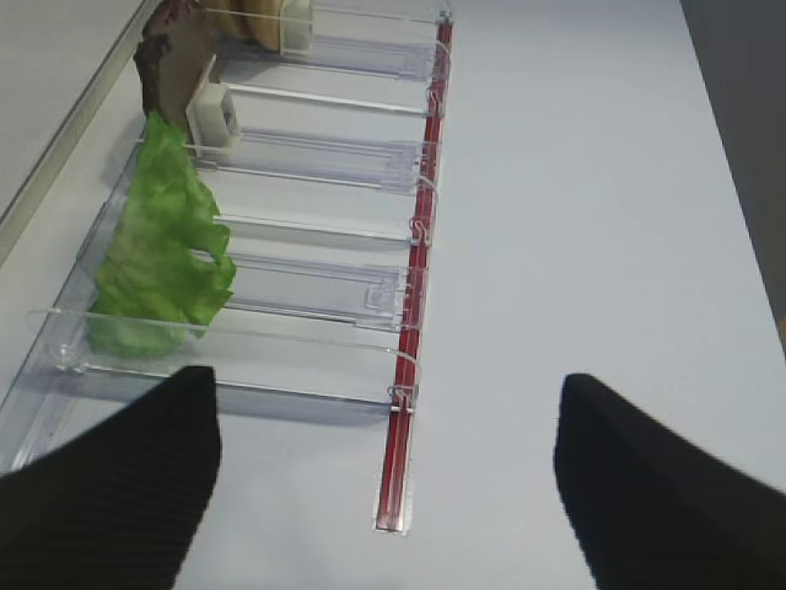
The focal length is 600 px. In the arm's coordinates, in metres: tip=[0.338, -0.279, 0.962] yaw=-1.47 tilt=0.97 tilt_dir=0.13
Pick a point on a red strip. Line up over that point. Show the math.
Red strip: at (412, 370)
Where the gripper would land: (404, 549)
Gap right in the picture: about 0.005 m
Gap up in the picture: about 0.085 m
Picture right, in the arm's axes = (cos(yaw), sin(yaw)) = (cos(-1.47), sin(-1.47)) = (0.101, -0.995)
Picture up, in the arm's axes = (-sin(yaw), cos(yaw)) = (0.995, 0.101)
Move = gap right * picture right + gap up * picture up = 0.005 * (0.101, -0.995) + 0.085 * (0.995, 0.101) = (0.085, 0.004) m
Target = tip + move = (0.338, -0.279) + (0.085, 0.004) = (0.423, -0.275) m
Distance to move = sqrt(0.085^2 + 0.004^2) = 0.085 m
Lined up before the move (within 0.02 m)? 0.085 >= 0.02, so no
